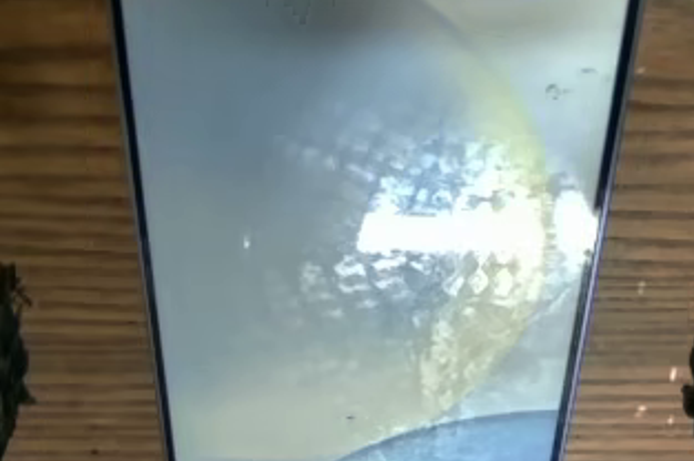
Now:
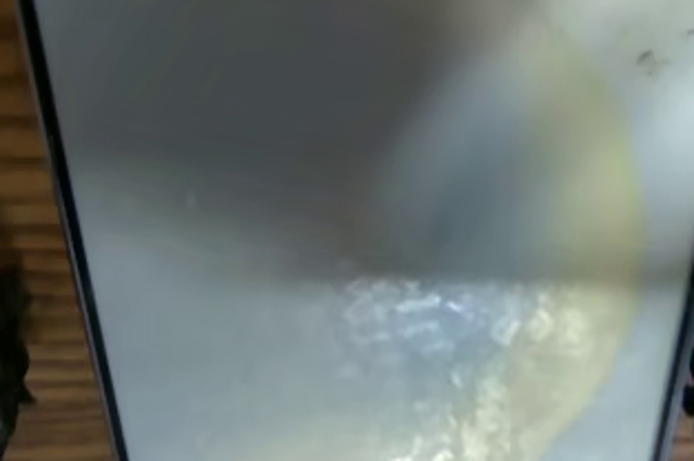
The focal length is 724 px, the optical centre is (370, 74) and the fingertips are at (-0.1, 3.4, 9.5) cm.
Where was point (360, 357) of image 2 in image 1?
[345, 303]
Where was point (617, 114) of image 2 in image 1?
[533, 127]
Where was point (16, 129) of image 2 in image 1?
[98, 125]
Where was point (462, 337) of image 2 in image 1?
[421, 289]
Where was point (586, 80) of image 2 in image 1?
[511, 103]
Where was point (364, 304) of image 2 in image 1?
[350, 262]
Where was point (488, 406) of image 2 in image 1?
[440, 343]
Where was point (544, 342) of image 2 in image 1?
[482, 294]
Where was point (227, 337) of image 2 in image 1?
[247, 286]
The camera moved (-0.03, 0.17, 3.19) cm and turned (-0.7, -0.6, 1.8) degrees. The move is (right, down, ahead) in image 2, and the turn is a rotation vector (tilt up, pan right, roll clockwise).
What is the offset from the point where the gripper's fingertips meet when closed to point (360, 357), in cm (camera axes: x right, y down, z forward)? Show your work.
In image 1: (345, 303)
Lens distortion: small
Without the rotation = (345, 303) rotated by (0.7, 0.6, -1.8) degrees = (360, 294)
Parallax in y = 294 − 357 = -63 px
Pixels from centre = 294 − 74 = 220 px
Depth = (focal length × move down − pixels from centre × move ahead) ÷ parallax = (724 × 0.17 − 220 × 3.19) ÷ (-63) = (123.08 − 701.8) ÷ (-63) = -578.72 ÷ (-63) = 9.2 cm
Right of the camera = (x − centre x) × depth ÷ focal length = (360 − 370) × 9.2 ÷ 724 = -0.1 cm
Down from the camera = (y − centre y) × depth ÷ focal length = (357 − 74) × 9.2 ÷ 724 = 3.6 cm
From the fingertips = (right, down, depth) − fingertips = (-0.1, 3.6, 9.2) − (-0.1, 3.4, 9.5) = (0.0, 0.2, -0.3) cm
Between the fingers? yes
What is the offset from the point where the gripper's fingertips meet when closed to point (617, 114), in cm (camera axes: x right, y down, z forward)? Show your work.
In image 1: (533, 127)
Lens distortion: small
Without the rotation = (533, 127) rotated by (0.7, 0.6, -1.8) degrees = (542, 113)
Parallax in x = 542 − 617 = -75 px
Pixels from centre = 542 − 370 = 172 px
Depth = (focal length × move right − pixels from centre × move ahead) ÷ parallax = (724 × (-0.03) − 172 × 3.19) ÷ (-75) = (-21.72 − 548.68) ÷ (-75) = -570.4 ÷ (-75) = 7.6 cm
Right of the camera = (x − centre x) × depth ÷ focal length = (617 − 370) × 7.6 ÷ 724 = 2.6 cm
Down from the camera = (y − centre y) × depth ÷ focal length = (114 − 74) × 7.6 ÷ 724 = 0.4 cm
From the fingertips = (right, down, depth) − fingertips = (2.6, 0.4, 7.6) − (-0.1, 3.4, 9.5) = (2.7, -3.0, -1.9) cm
Between the fingers? no
